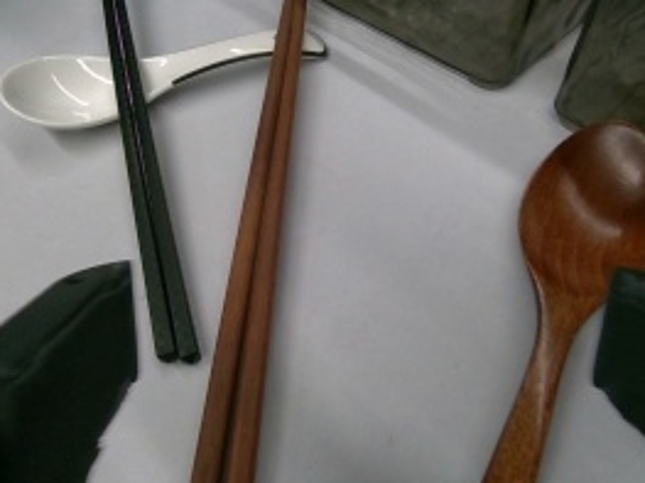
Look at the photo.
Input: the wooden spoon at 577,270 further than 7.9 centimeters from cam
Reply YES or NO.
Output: YES
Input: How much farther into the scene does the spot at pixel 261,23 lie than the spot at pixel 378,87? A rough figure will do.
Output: 3 centimeters
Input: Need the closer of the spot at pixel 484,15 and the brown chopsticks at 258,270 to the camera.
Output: The brown chopsticks at 258,270
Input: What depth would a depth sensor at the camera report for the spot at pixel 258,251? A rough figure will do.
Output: 17 centimeters
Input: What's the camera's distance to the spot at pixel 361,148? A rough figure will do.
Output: 20 centimeters
